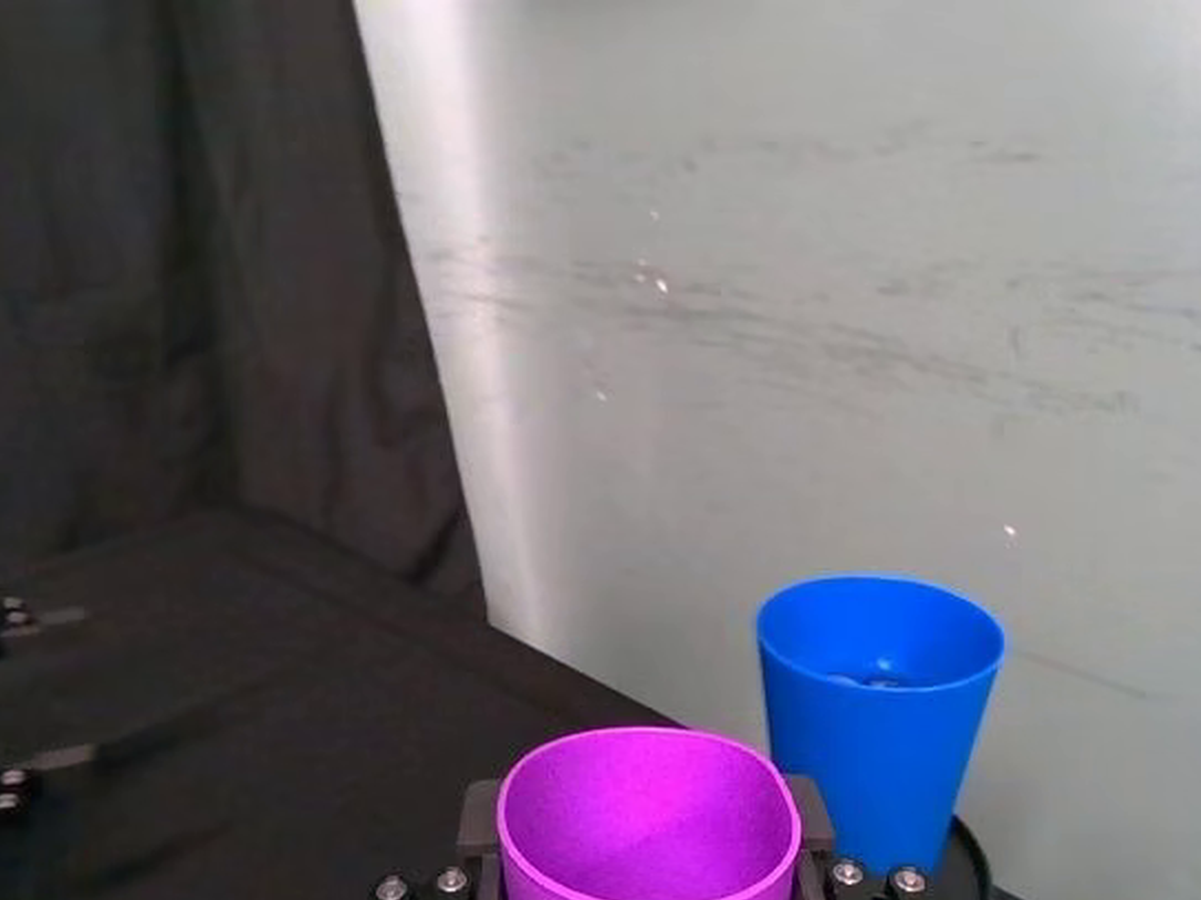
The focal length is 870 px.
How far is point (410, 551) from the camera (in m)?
0.93
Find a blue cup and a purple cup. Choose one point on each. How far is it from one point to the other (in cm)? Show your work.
Blue cup: pixel (876, 664), depth ≈ 25.9 cm
Purple cup: pixel (651, 841), depth ≈ 17.1 cm
Gap in the image plane ≈ 7.8 cm
Depth gap = 25.9 - 17.1 = 8.8 cm
Straight-line distance = √(gap in the image plane² + depth gap²) = √(7.8² + 8.8²) = 11.8 cm
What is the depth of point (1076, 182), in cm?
49.4
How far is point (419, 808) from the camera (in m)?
0.44
